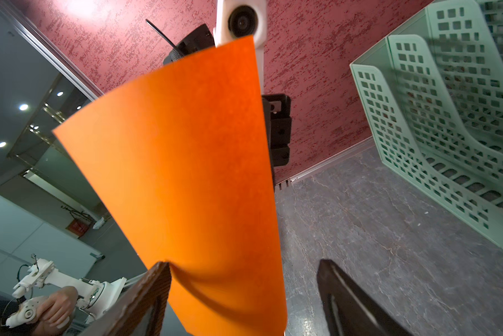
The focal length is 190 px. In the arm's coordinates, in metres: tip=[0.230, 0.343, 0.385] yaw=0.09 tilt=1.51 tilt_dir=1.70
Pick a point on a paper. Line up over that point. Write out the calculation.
Paper: at (185, 163)
Spot straight below the gripper: (281, 308)
Gap right in the image ≈ 0.013 m, after correcting for the viewing angle (in raw pixels, the point is left of the landing spot)
Gap up in the image ≈ 0.005 m
Image right, in the arm's axes = (cos(yaw), sin(yaw)) = (cos(0.09), sin(0.09)) = (0.996, 0.090)
Image up, in the arm's axes = (-sin(yaw), cos(yaw)) = (-0.090, 0.996)
Move = gap right × image right + gap up × image up = 0.013 × (0.996, 0.090) + 0.005 × (-0.090, 0.996) = (0.012, 0.006) m
Goal = tip + move = (0.230, 0.343) + (0.012, 0.006) = (0.242, 0.349) m
Distance to move = √(0.012² + 0.006²) = 0.013 m
Lined up already (within 0.02 m)? 0.013 < 0.02, so yes
